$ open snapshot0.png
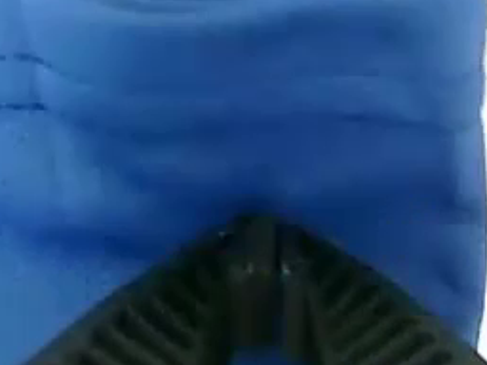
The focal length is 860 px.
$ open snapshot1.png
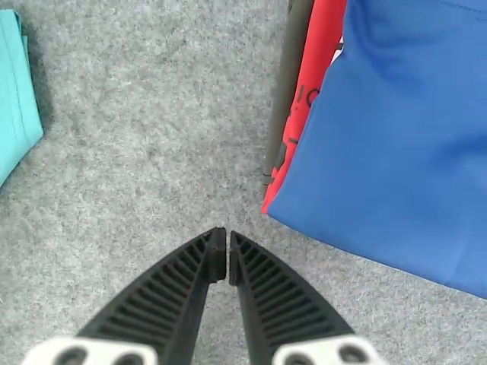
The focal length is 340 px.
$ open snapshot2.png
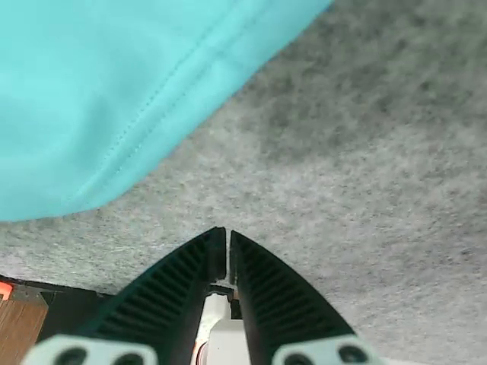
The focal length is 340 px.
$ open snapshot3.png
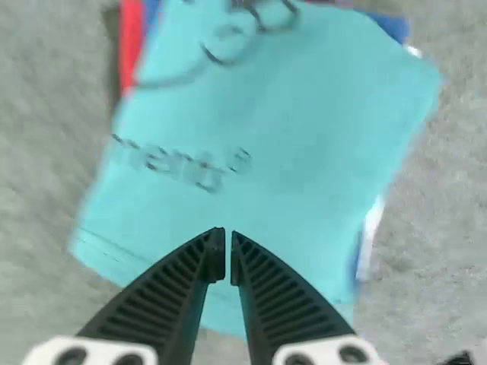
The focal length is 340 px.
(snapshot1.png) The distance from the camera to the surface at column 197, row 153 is 255 mm.
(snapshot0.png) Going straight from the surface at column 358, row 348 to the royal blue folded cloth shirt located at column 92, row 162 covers 52 mm.
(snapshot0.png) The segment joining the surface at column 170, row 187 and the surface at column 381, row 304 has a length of 40 mm.
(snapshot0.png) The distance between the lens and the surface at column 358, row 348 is 105 mm.
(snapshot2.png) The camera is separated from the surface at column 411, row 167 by 139 mm.
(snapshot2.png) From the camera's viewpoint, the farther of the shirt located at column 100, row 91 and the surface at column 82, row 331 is the shirt located at column 100, row 91.
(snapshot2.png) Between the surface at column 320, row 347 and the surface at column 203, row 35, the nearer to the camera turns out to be the surface at column 320, row 347.
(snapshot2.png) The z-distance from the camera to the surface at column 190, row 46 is 100 mm.
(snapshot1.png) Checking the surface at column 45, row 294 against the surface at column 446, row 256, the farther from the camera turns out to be the surface at column 45, row 294.
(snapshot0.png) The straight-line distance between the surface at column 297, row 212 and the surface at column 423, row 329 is 36 mm.
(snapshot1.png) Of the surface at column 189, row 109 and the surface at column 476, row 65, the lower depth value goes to the surface at column 476, row 65.
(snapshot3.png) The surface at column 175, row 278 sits 103 mm from the camera.
